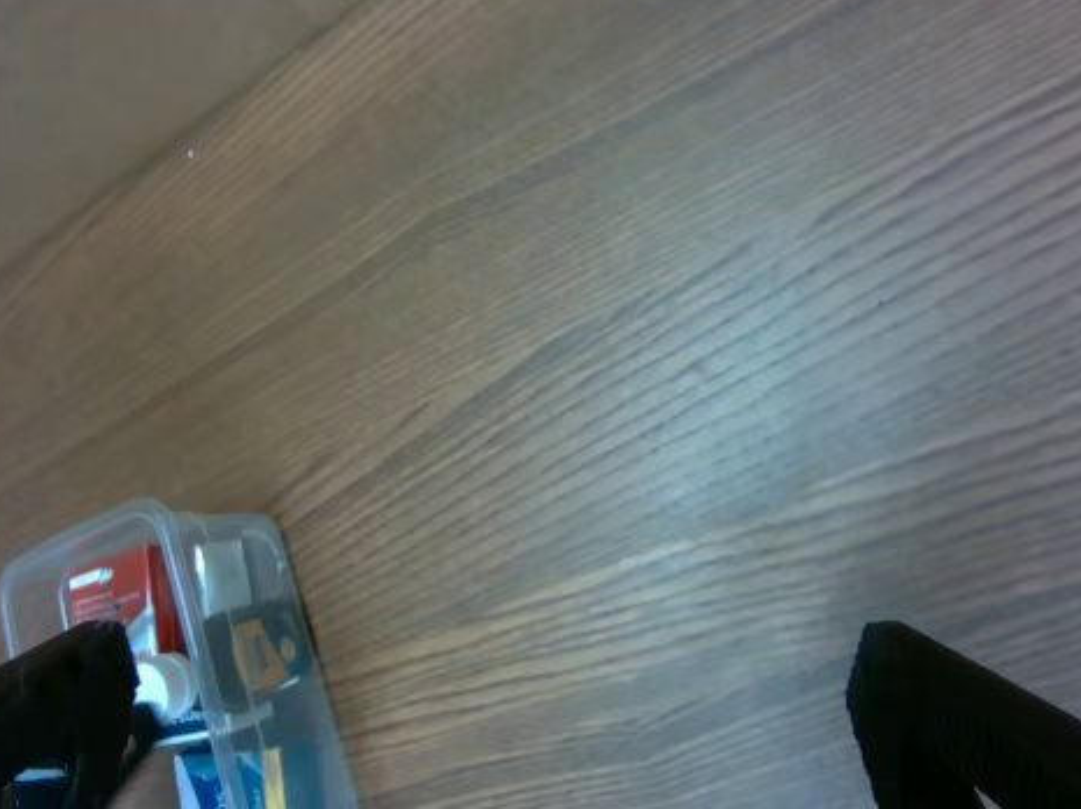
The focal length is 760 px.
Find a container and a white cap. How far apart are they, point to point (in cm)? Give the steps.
Container: pixel (263, 693), depth ≈ 40.3 cm
White cap: pixel (166, 670), depth ≈ 39.4 cm
Difference across the image ≈ 5.1 cm
Depth difference = 40.3 - 39.4 = 0.9 cm
Distance = √(difference across the image² + depth difference²) = √(5.1² + 0.9²) = 5.2 cm
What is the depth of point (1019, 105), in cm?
33.0
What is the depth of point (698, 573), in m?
0.369
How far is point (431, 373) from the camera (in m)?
0.437
